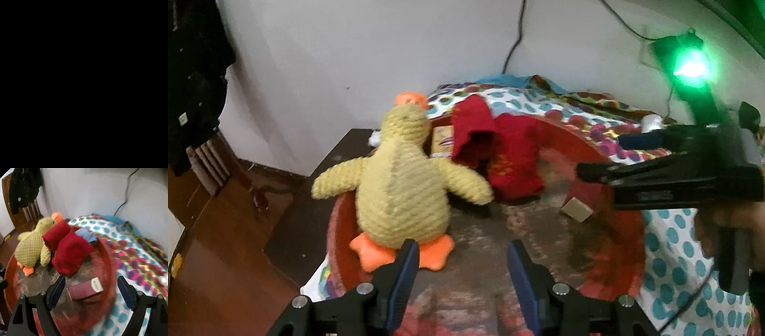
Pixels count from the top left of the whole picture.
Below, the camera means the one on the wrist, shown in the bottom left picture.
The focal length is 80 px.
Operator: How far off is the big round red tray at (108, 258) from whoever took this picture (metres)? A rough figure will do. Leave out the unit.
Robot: 0.20
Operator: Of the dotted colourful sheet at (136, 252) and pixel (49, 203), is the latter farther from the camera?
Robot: Yep
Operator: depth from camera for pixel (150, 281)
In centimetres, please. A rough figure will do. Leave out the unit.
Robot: 15
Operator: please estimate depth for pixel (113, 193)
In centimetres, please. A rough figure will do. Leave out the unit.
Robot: 25
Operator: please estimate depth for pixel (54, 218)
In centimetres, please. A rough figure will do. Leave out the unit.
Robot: 30
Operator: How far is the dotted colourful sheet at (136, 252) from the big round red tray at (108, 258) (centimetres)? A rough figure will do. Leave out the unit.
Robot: 11
